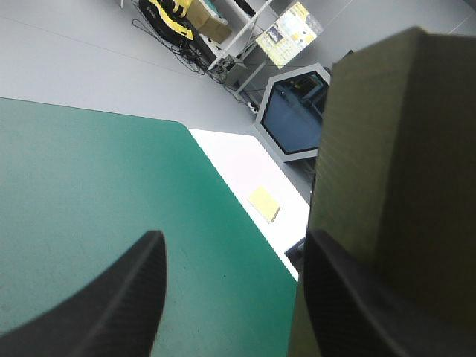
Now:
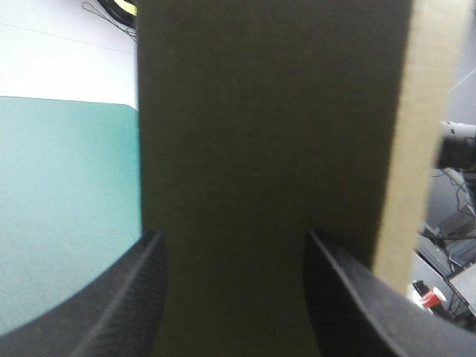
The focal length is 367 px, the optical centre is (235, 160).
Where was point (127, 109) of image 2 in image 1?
[179, 126]
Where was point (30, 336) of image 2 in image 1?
on the gripper
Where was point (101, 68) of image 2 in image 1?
[147, 83]
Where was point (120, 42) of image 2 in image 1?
[166, 59]
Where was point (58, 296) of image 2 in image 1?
hidden
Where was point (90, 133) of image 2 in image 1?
[148, 148]
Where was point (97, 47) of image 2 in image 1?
[145, 63]
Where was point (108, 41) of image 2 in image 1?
[155, 58]
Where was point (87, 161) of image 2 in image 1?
[145, 175]
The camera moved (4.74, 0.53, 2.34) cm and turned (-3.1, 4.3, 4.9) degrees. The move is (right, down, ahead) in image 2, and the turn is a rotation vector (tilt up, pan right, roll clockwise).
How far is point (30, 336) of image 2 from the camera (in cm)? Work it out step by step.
In image 1: it moves with the camera, so can't triangulate
Estimated depth ≈ 6.3 cm
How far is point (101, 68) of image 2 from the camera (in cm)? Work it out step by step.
In image 1: (147, 83)
Lens distortion: small
Corrected for the turn = (147, 83) rotated by (3.1, -4.3, -4.9) degrees = (109, 69)
Parallax in x = 109 − 101 = 8 px, too small to triangulate
Estimated depth ≈ 308.3 cm
